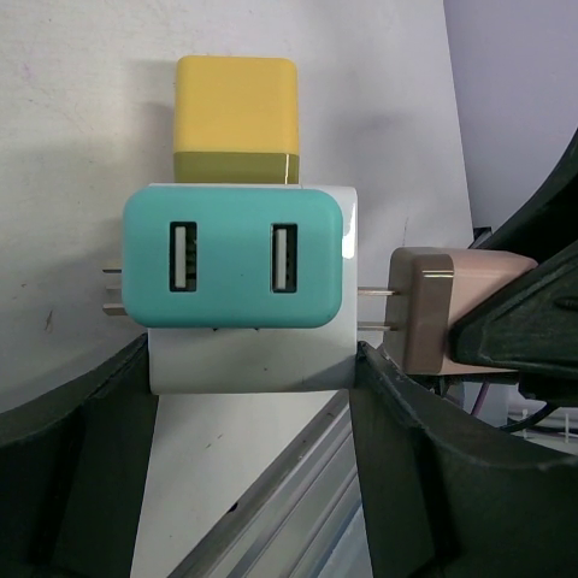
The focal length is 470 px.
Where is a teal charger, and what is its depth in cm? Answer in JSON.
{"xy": [219, 255], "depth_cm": 10.4}
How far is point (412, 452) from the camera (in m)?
0.083
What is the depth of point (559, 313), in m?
0.146
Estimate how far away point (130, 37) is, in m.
0.178
